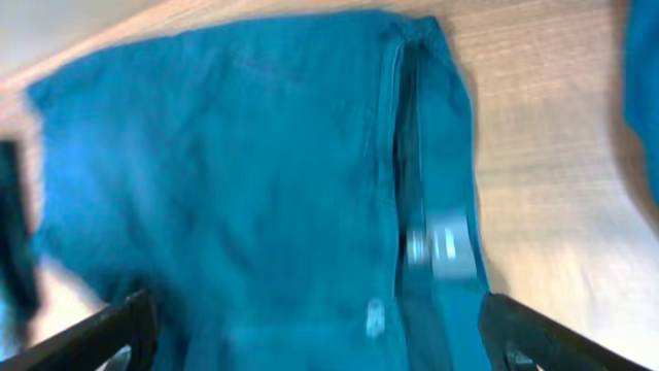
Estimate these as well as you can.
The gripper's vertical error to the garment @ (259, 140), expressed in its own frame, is 2.1 cm down.
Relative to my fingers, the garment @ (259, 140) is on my left.
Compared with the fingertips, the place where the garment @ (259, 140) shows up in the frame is higher.
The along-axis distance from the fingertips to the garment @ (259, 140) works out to 23.0 cm.
